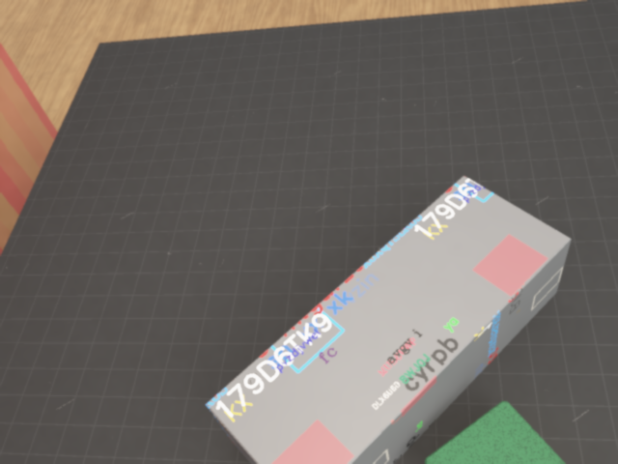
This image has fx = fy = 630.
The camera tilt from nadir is 39 degrees.
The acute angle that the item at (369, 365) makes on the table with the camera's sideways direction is 42 degrees.
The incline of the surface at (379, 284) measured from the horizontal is 0 degrees.
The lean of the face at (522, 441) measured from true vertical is 90 degrees.
